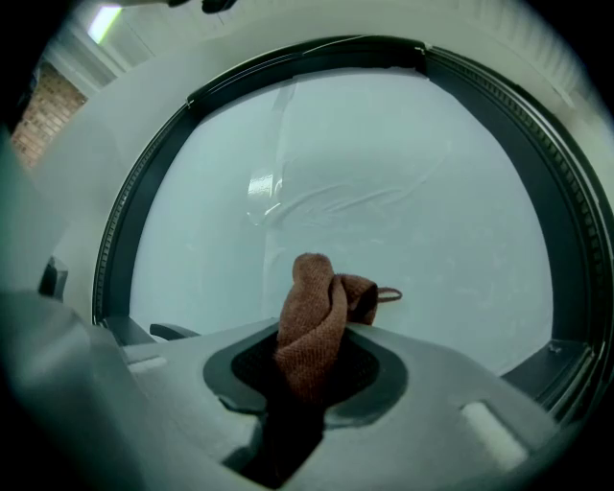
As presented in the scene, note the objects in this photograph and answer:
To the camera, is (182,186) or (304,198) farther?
(182,186)

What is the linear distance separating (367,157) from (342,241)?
0.110 m

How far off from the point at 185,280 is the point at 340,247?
0.653 ft

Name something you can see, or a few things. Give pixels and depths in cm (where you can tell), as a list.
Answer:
- glass (383,212)
- bunched reddish-brown cloth (312,317): 7.3 cm

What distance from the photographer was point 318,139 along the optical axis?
0.178 meters

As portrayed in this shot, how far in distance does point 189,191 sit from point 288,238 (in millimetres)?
236

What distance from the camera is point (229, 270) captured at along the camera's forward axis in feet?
0.477

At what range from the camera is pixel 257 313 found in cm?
12.5

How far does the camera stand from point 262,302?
0.127 metres

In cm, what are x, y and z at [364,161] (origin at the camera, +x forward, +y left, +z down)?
(14.9, -6.6, -9.6)

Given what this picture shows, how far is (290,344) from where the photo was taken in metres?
0.067

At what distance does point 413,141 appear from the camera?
14.4cm

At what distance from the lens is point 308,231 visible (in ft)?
0.453

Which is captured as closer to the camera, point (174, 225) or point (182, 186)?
point (174, 225)

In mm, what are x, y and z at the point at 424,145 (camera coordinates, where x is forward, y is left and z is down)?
(139, -155, -132)

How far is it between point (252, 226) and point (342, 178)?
0.365 feet

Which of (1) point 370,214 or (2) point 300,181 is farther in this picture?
(2) point 300,181

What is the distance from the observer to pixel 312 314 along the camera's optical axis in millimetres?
74
